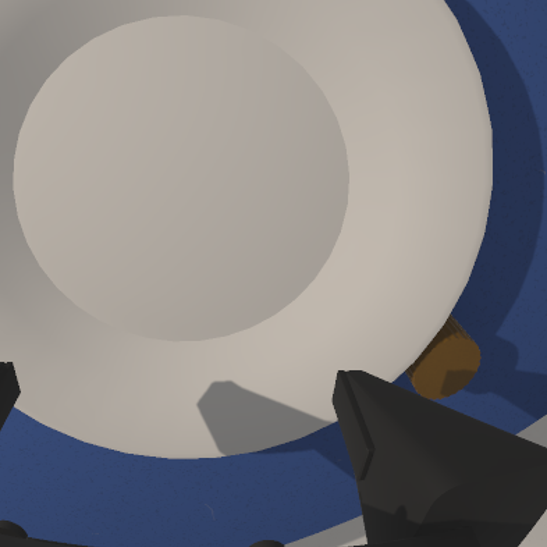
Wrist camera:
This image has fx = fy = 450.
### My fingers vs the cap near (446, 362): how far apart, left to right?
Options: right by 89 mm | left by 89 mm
right by 89 mm

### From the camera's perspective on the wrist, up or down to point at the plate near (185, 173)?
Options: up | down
up

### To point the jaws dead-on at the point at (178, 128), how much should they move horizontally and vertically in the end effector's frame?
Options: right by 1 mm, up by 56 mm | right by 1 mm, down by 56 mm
right by 1 mm, up by 56 mm

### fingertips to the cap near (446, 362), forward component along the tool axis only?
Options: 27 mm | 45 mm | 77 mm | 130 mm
27 mm

